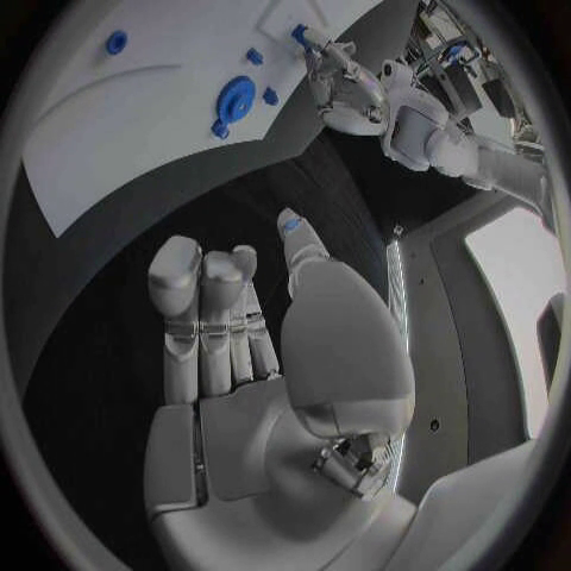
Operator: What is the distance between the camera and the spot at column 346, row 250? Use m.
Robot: 1.441 meters.
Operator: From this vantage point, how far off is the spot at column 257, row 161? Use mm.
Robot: 411 millimeters.
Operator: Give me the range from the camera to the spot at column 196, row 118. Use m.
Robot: 0.143 meters.
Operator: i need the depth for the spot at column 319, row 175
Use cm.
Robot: 144.9 centimeters.
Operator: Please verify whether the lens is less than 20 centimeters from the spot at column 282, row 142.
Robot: No.
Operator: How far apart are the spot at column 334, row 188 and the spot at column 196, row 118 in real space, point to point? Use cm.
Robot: 176.8 centimeters.
